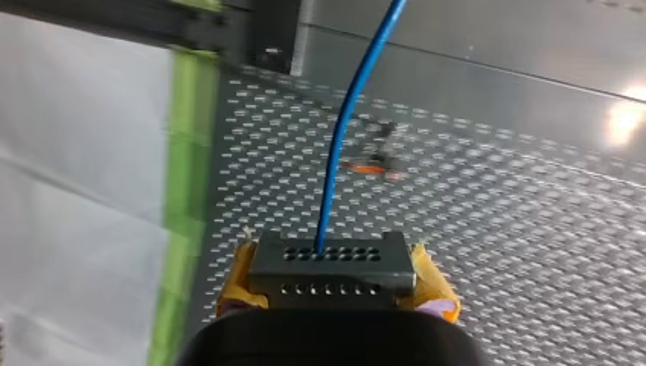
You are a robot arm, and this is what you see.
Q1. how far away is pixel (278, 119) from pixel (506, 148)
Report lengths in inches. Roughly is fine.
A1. approx 9 inches

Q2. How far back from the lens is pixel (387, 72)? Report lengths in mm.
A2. Estimated at 441 millimeters.

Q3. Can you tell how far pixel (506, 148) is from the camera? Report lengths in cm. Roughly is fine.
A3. Roughly 44 centimeters from the viewpoint.

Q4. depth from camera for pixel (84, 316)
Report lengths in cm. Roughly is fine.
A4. Maybe 65 centimeters.

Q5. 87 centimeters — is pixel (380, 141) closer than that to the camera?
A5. Yes

